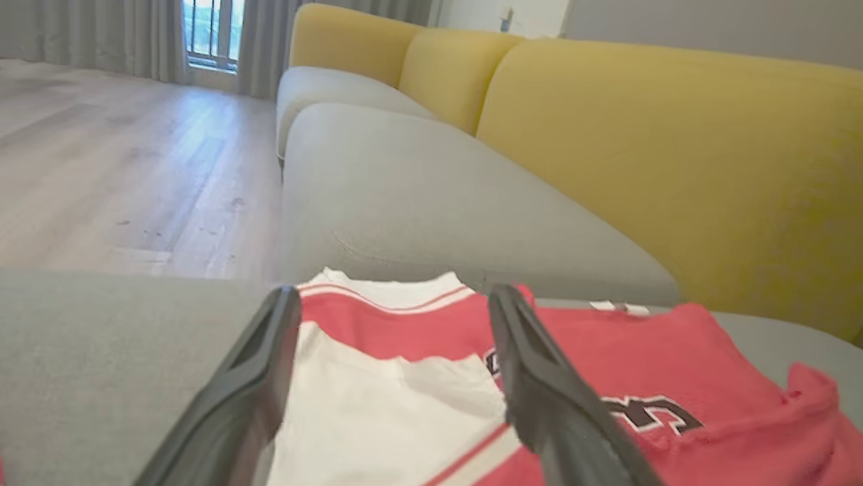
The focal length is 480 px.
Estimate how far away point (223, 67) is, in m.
3.423
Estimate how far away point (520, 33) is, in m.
2.055
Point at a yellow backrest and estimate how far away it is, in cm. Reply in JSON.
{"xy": [761, 165], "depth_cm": 66.6}
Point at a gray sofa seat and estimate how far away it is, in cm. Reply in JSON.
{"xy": [411, 204], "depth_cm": 68.9}
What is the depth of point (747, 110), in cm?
70.4
